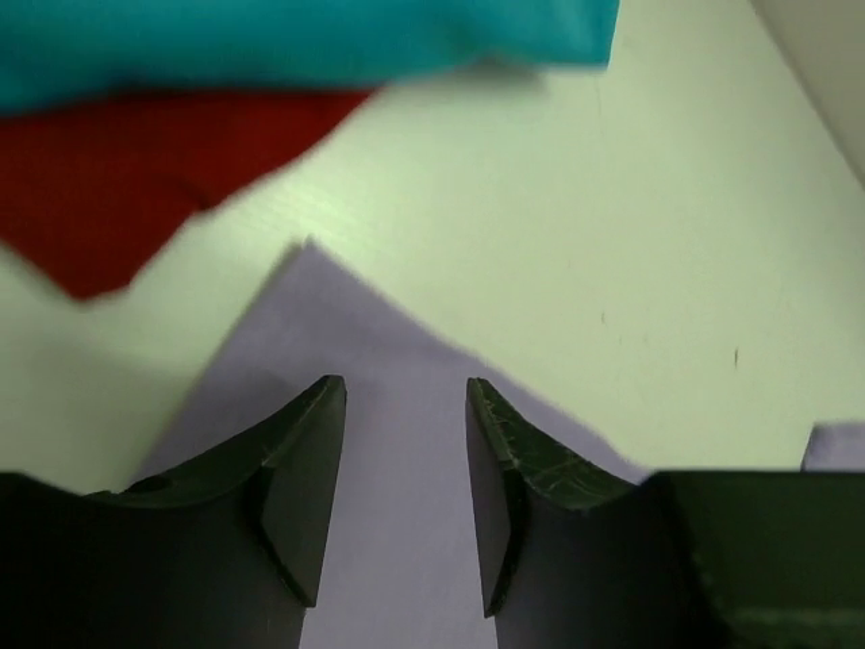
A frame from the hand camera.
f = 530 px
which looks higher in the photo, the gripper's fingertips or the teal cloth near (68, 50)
The teal cloth near (68, 50) is higher in the photo.
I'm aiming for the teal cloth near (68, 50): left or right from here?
I'm going with left.
